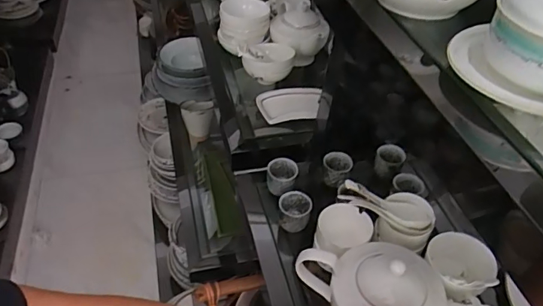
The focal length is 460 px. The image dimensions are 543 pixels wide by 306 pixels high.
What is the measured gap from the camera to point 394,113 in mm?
2070

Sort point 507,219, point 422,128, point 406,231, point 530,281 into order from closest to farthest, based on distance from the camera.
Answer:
point 530,281 < point 406,231 < point 507,219 < point 422,128

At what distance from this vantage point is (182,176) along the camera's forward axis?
1.642 m

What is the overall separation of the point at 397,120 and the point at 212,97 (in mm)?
971

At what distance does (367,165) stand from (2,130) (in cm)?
184.1

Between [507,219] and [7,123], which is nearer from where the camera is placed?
[507,219]

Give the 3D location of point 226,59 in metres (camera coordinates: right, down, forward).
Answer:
(-0.129, -0.266, 1.300)

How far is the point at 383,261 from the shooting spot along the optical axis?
553 mm

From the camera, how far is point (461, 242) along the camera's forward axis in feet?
2.017

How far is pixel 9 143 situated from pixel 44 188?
0.800ft

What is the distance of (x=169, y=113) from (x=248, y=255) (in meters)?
0.576

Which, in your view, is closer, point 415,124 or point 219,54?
point 219,54

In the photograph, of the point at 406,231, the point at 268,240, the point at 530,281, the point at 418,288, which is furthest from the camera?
the point at 268,240

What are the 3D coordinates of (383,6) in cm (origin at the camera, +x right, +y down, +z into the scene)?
(11.8, -15.3, 48.1)

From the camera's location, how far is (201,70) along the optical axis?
1393 millimetres

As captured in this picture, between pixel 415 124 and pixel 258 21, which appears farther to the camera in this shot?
pixel 415 124

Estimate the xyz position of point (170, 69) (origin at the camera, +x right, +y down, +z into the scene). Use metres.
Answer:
(-0.316, -0.259, 1.429)

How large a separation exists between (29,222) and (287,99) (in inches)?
54.46

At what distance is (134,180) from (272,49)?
131.2 cm

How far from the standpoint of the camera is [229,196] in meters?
1.230

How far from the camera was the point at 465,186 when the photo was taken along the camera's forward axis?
6.028 feet

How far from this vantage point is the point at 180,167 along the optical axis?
1609mm

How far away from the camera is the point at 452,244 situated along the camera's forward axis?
2.023 feet
